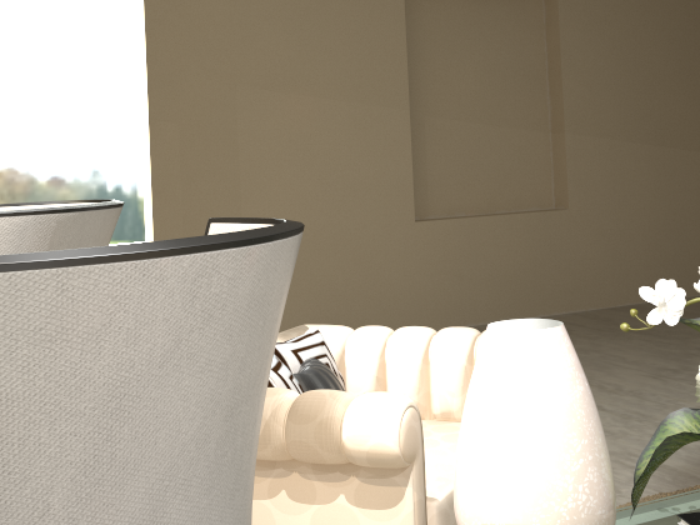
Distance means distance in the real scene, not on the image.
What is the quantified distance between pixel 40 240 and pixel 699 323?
107cm

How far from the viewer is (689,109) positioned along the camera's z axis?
685 centimetres

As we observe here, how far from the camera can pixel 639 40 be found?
21.8 ft

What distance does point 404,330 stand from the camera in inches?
109

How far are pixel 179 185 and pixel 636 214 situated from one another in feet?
9.39

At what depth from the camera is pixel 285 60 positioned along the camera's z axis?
18.7ft

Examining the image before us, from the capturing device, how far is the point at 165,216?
552 cm

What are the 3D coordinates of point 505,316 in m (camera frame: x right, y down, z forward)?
(0.89, 0.31, 6.37)

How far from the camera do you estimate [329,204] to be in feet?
19.3

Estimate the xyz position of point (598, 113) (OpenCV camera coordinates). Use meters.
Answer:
(1.50, -0.89, 6.56)

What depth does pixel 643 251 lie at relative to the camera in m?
6.75

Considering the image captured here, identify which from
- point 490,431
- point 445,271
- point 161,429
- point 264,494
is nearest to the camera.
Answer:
point 161,429

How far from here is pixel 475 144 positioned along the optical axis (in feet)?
20.9

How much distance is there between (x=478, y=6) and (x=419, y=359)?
4.06m

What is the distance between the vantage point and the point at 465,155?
6361mm

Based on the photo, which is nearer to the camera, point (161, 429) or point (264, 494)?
point (161, 429)

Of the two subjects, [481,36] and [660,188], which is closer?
[481,36]

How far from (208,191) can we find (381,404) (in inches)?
147

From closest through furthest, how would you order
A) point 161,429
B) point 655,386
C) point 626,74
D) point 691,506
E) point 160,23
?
point 161,429, point 691,506, point 655,386, point 160,23, point 626,74

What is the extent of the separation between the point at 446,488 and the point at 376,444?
0.83ft

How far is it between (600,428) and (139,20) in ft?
14.0

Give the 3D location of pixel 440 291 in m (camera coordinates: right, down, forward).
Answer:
(0.50, 0.16, 6.18)

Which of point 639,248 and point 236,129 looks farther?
point 639,248
